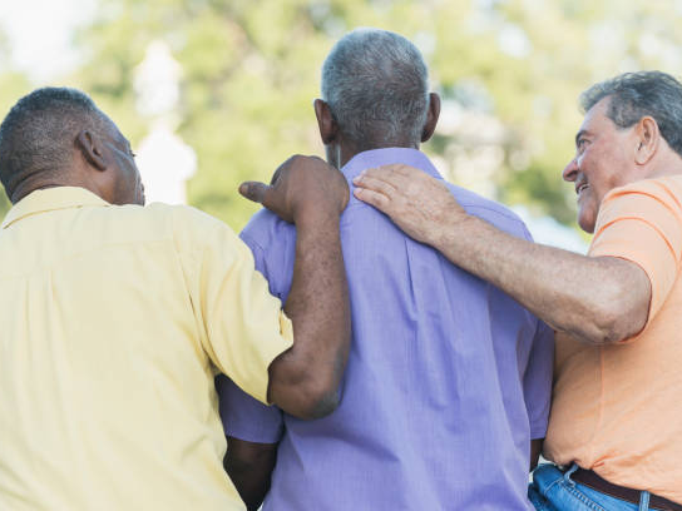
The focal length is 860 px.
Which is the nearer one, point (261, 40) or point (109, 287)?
point (109, 287)

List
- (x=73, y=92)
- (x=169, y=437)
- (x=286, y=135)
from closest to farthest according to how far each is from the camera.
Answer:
(x=169, y=437) → (x=73, y=92) → (x=286, y=135)

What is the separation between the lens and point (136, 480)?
204 centimetres

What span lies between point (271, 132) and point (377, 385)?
12674 millimetres

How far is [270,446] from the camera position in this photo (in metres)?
2.39

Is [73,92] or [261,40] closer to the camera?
[73,92]

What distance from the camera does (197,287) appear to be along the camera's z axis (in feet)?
7.04

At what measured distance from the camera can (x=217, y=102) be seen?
16.3 meters

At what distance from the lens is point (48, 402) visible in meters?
2.04

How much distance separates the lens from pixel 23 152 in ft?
7.89

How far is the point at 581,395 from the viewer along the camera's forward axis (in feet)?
8.30

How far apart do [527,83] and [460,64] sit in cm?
128

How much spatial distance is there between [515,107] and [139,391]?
14.1m

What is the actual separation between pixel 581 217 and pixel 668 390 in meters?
0.81

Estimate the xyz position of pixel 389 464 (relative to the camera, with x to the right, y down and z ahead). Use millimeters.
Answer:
(121, 522, 2158)

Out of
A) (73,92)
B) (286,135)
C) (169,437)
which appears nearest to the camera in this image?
(169,437)

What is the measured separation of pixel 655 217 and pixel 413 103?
0.74m

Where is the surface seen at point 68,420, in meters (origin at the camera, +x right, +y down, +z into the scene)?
(-0.63, 0.38, 2.02)

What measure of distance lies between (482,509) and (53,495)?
3.45ft

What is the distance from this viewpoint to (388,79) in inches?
96.5

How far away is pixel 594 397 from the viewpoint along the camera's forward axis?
248cm

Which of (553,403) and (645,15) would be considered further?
(645,15)

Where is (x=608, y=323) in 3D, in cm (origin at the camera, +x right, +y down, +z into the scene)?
(69, 18, 220)
